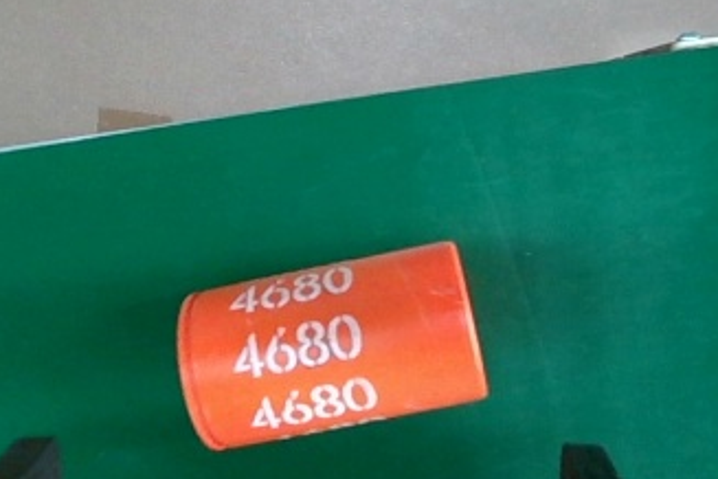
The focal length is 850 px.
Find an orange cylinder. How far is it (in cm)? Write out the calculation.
Pixel: (337, 346)
Edges: (180, 376), (473, 319)
Size in the image = sqrt((473 - 180)**2 + (376 - 319)**2) = 298 px
Real size ~ 6.9 cm
Distance = focal length * real size / size in the image = 850 * 6.9 / 298 = 19.7 cm
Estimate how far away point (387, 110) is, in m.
0.260
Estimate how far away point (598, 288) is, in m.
0.262
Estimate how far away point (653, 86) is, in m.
0.258
